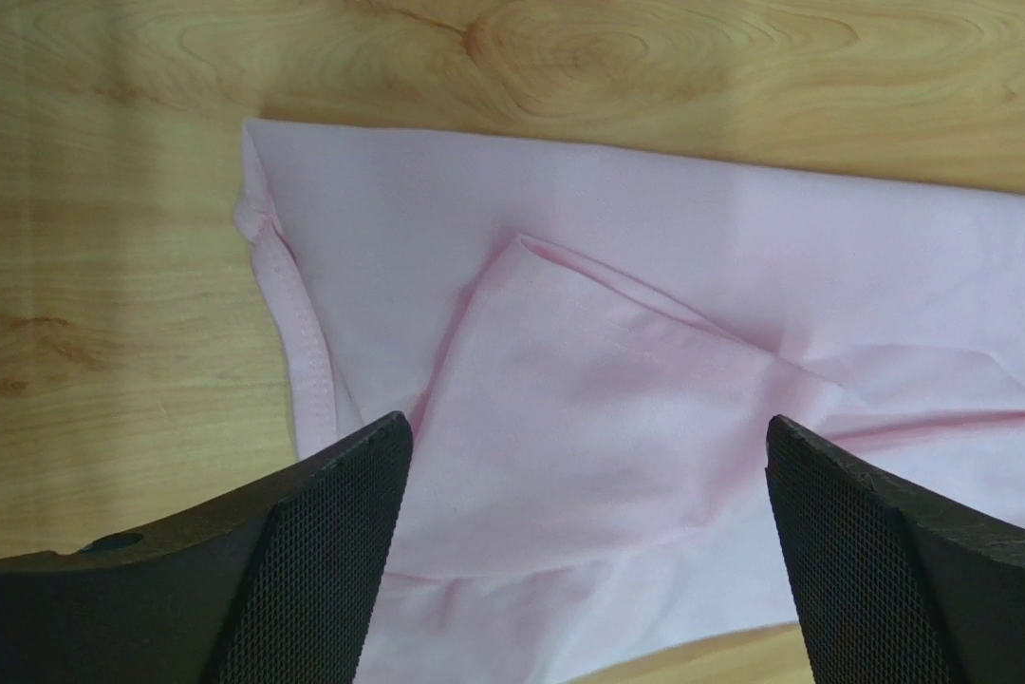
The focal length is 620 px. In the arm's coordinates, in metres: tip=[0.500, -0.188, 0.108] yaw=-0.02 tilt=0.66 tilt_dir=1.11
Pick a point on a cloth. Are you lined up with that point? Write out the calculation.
Cloth: at (660, 370)
Spot straight below the gripper: (513, 332)
Error right in the picture ~ 0.061 m
Error up in the picture ~ -0.021 m
Picture right, in the arm's axes = (cos(yaw), sin(yaw)) = (cos(-0.02), sin(-0.02)) = (1.000, -0.020)
Picture up, in the arm's axes = (-sin(yaw), cos(yaw)) = (0.020, 1.000)
Move = error right * picture right + error up * picture up = 0.061 * (1.000, -0.020) + (-0.021) * (0.020, 1.000) = (0.061, -0.022) m
Goal = tip + move = (0.500, -0.188) + (0.061, -0.022) = (0.561, -0.210) m
Distance to move = sqrt(0.061**2 + (-0.022)**2) = 0.065 m
Lined up (within 0.02 m)? 0.065 >= 0.02, so no
